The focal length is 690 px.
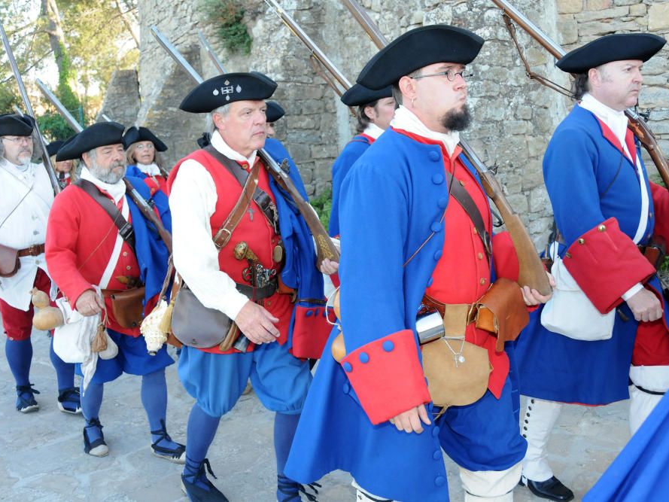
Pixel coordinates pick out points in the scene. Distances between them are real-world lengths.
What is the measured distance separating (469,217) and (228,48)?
840 centimetres

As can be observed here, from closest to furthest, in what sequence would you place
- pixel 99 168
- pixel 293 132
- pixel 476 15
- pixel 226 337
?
pixel 226 337 < pixel 99 168 < pixel 476 15 < pixel 293 132

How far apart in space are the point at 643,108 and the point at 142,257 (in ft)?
15.1

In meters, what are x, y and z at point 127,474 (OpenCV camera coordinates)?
(-1.20, 1.29, 3.96)

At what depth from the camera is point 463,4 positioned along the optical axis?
19.4 feet

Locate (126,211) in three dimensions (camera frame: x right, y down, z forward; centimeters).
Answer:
(-126, -24, 414)

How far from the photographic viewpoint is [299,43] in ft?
29.0

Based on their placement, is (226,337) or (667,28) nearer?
(226,337)

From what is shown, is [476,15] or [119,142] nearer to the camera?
[119,142]

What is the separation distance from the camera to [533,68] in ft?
20.9

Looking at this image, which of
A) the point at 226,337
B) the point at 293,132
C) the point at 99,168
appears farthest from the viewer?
the point at 293,132

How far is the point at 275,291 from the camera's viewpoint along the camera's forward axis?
3.33 metres

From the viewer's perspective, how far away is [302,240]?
131 inches

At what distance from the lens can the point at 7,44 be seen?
5001 mm

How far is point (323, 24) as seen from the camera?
28.7 feet

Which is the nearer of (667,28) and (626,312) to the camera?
(626,312)

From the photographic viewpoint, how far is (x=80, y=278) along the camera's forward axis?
149 inches

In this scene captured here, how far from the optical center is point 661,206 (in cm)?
329

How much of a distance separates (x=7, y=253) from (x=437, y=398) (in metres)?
3.75

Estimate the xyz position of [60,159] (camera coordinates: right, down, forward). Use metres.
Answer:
(-1.55, -0.52, 3.87)

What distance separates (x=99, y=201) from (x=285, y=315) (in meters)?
1.48

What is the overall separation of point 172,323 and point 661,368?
2203 mm

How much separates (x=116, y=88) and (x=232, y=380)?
14.6 m
